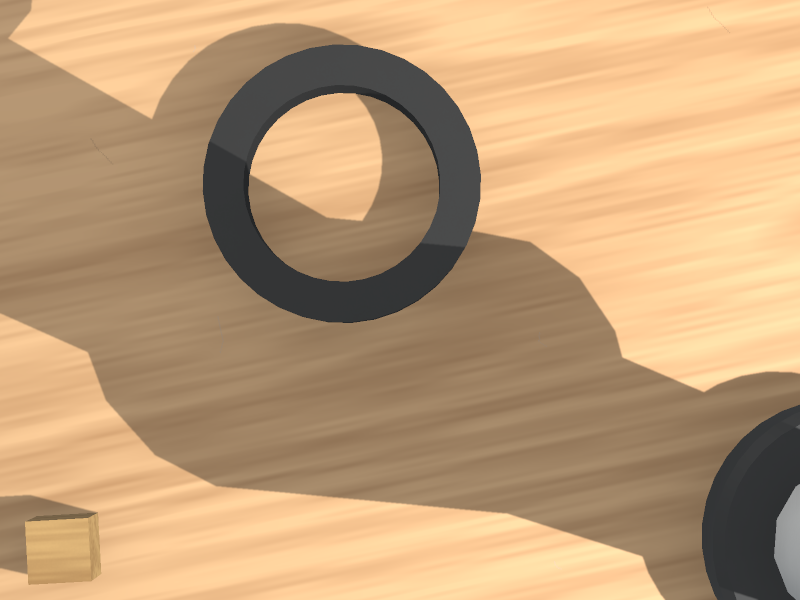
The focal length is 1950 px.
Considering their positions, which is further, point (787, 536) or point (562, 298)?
point (562, 298)

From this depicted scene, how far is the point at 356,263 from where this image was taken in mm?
773

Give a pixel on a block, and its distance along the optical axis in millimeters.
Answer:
(63, 548), 747 millimeters

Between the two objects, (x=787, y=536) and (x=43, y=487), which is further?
(x=43, y=487)

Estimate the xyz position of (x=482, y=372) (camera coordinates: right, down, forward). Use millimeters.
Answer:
(33, 29, 772)

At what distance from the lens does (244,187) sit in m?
0.755

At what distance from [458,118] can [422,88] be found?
18 mm

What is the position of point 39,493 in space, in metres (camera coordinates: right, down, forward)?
(-0.143, 0.077, 0.772)

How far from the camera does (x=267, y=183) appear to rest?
2.540ft

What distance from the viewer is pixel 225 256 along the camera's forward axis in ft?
2.459

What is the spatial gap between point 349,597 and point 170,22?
0.786 feet

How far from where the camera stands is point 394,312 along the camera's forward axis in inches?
29.94

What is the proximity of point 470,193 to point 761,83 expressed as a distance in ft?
0.418

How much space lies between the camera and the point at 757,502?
0.735 metres

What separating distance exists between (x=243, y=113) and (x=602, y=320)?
163mm

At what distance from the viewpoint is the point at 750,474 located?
2.414ft

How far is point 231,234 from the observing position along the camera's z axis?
750 millimetres
